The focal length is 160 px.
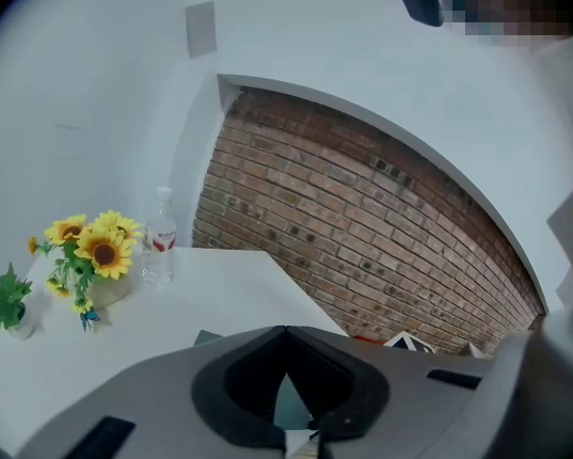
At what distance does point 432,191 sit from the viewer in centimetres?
56.7

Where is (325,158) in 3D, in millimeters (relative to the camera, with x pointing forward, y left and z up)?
(638, -162, 298)

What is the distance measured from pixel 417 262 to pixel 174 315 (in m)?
0.934

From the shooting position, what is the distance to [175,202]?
64.1cm

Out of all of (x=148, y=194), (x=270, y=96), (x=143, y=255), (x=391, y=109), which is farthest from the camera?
(x=270, y=96)

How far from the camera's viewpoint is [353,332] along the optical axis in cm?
74.1

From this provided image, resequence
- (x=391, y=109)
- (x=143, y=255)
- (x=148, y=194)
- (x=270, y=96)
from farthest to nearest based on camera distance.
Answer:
(x=270, y=96)
(x=148, y=194)
(x=391, y=109)
(x=143, y=255)

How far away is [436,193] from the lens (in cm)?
56.4

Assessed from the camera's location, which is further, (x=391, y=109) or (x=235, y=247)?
(x=235, y=247)

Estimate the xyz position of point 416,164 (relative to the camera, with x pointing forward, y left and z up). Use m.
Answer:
(0.564, -0.557, 0.293)

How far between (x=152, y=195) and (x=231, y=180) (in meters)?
0.359

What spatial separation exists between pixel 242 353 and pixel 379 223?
0.718 meters

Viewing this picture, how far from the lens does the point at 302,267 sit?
732mm

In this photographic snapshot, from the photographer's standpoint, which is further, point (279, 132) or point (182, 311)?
point (279, 132)

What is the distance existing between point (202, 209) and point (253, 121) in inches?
19.38

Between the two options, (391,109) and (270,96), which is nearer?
(391,109)

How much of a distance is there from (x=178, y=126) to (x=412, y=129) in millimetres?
848

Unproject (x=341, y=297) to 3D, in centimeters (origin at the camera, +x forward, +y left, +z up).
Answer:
(72.0, -27.4, -33.1)

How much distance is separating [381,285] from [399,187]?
0.460 meters

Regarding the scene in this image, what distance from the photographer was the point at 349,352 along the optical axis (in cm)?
5.8

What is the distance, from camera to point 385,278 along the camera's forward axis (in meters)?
0.667

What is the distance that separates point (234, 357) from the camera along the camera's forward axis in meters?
0.060

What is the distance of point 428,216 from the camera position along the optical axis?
589mm
